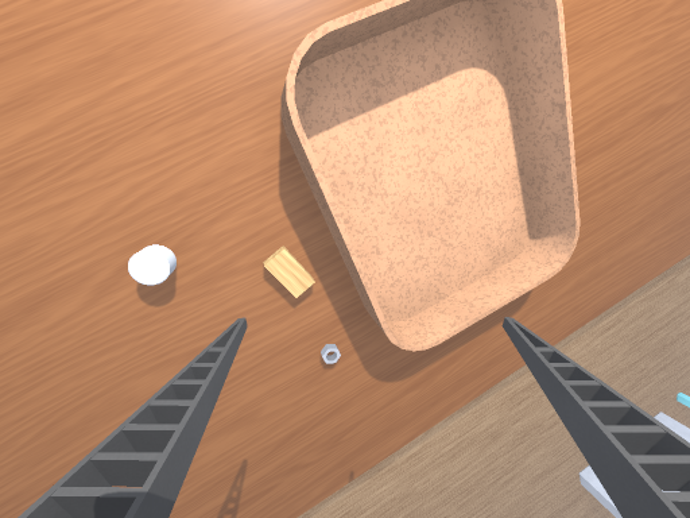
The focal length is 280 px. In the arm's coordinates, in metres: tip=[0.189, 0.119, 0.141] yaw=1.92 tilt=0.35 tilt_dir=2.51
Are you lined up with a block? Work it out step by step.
Block: pixel (289, 271)
Spot straight below the gripper: (306, 234)
Error right in the picture ≈ -0.021 m
Error up in the picture ≈ -0.033 m
Picture right, in the arm's axes = (cos(yaw), sin(yaw)) = (cos(1.92), sin(1.92)) = (-0.342, 0.940)
Picture up, in the arm's axes = (-sin(yaw), cos(yaw)) = (-0.940, -0.342)
Move = error right × picture right + error up × picture up = -0.021 × (-0.342, 0.940) + (-0.033) × (-0.940, -0.342) = (0.038, -0.008) m
Goal = tip + move = (0.189, 0.119) + (0.038, -0.008) = (0.227, 0.111) m
Distance to move = √(0.038² + (-0.008)²) = 0.039 m
Lined up (within 0.02 m)? 0.039 ≥ 0.02, so no
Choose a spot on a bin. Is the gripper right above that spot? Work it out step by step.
Bin: pixel (440, 155)
Spot straight below the gripper: (306, 234)
Error right in the picture ≈ 0.146 m
Error up in the picture ≈ 0.076 m
Picture right, in the arm's axes = (cos(yaw), sin(yaw)) = (cos(1.92), sin(1.92)) = (-0.342, 0.940)
Picture up, in the arm's axes = (-sin(yaw), cos(yaw)) = (-0.940, -0.342)
Move = error right × picture right + error up × picture up = 0.146 × (-0.342, 0.940) + 0.076 × (-0.940, -0.342) = (-0.121, 0.111) m
Goal = tip + move = (0.189, 0.119) + (-0.121, 0.111) = (0.068, 0.230) m
Distance to move = √((-0.121)² + 0.111²) = 0.164 m
Lined up (within 0.02 m)? 0.164 ≥ 0.02, so no
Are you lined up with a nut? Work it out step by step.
Nut: pixel (333, 356)
Spot straight below the gripper: (306, 234)
Error right in the picture ≈ 0.023 m
Error up in the picture ≈ -0.147 m
Picture right, in the arm's axes = (cos(yaw), sin(yaw)) = (cos(1.92), sin(1.92)) = (-0.342, 0.940)
Picture up, in the arm's axes = (-sin(yaw), cos(yaw)) = (-0.940, -0.342)
Move = error right × picture right + error up × picture up = 0.023 × (-0.342, 0.940) + (-0.147) × (-0.940, -0.342) = (0.130, 0.072) m
Goal = tip + move = (0.189, 0.119) + (0.130, 0.072) = (0.319, 0.191) m
Distance to move = √(0.130² + 0.072²) = 0.149 m
Lined up (within 0.02 m)? 0.149 ≥ 0.02, so no
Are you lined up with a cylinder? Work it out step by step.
Cylinder: pixel (152, 265)
Spot straight below the gripper: (306, 234)
Error right in the picture ≈ -0.132 m
Error up in the picture ≈ -0.013 m
Picture right, in the arm's axes = (cos(yaw), sin(yaw)) = (cos(1.92), sin(1.92)) = (-0.342, 0.940)
Picture up, in the arm's axes = (-sin(yaw), cos(yaw)) = (-0.940, -0.342)
Move = error right × picture right + error up × picture up = -0.132 × (-0.342, 0.940) + (-0.013) × (-0.940, -0.342) = (0.057, -0.120) m
Goal = tip + move = (0.189, 0.119) + (0.057, -0.120) = (0.246, -0.001) m
Distance to move = √(0.057² + (-0.120)²) = 0.133 m
Lined up (within 0.02 m)? 0.133 ≥ 0.02, so no
